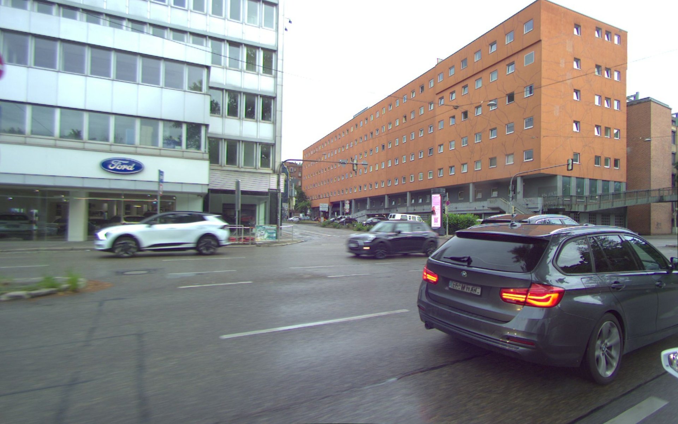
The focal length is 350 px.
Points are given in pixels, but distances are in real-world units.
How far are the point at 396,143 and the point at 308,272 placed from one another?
6582 cm

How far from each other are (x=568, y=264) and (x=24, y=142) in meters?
23.9

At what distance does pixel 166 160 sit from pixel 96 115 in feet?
19.5

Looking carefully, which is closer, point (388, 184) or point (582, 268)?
point (582, 268)

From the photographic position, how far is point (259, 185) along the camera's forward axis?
85.6ft

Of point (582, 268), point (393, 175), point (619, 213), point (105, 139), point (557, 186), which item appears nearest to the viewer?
point (582, 268)

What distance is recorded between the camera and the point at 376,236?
13.8 m

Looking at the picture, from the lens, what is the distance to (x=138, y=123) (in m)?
20.3

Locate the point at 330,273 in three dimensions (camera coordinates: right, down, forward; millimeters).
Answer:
(-273, 1407, 8605)

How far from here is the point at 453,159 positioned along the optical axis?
184 feet

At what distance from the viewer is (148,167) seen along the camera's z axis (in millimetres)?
20198

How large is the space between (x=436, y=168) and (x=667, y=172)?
3526cm

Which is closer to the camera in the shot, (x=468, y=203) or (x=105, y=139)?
(x=105, y=139)

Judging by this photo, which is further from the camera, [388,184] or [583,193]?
[388,184]

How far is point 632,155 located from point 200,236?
6383 cm

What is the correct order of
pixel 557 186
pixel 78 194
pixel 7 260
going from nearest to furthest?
1. pixel 7 260
2. pixel 78 194
3. pixel 557 186

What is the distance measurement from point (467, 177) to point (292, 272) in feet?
162

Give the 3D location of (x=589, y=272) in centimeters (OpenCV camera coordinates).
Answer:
(241, 54, 339)

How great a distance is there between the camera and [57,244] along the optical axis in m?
15.6

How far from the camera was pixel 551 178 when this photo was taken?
43.9 metres

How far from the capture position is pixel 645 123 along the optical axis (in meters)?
51.2

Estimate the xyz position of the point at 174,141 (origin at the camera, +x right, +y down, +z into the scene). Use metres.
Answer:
(-10.15, -4.28, 21.16)

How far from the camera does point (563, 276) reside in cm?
315
